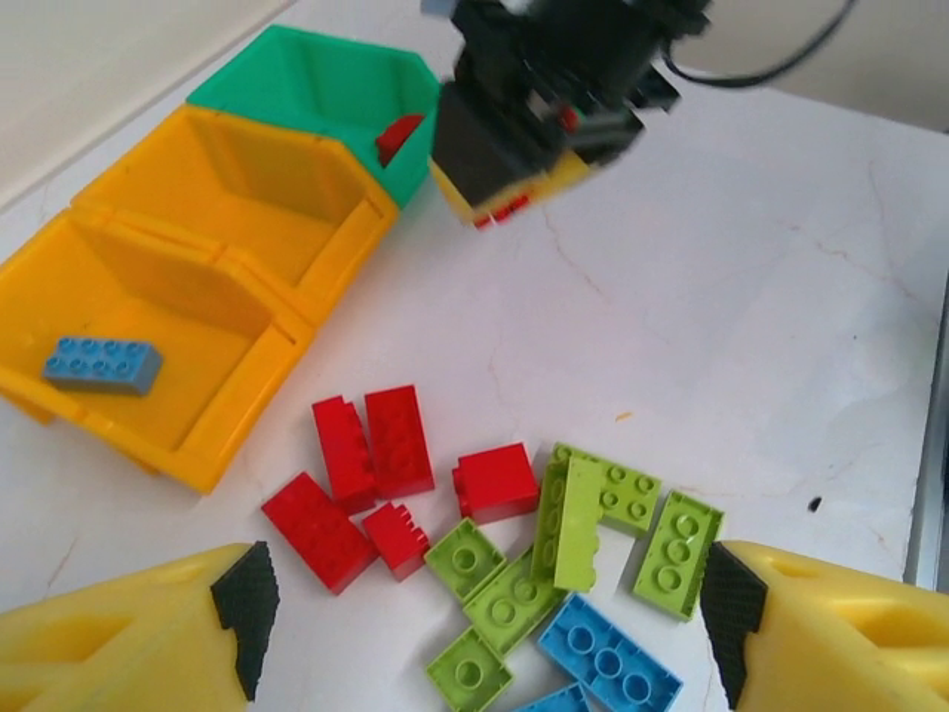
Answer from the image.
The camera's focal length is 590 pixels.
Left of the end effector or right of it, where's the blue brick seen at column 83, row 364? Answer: Left.
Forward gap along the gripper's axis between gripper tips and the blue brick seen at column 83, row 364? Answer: 0.264 m.
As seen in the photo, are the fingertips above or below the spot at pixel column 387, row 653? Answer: Above.
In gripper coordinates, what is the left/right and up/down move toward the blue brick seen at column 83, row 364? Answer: Left by 0.258 m / down by 0.096 m.
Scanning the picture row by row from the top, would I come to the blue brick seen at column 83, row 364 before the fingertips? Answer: Yes.
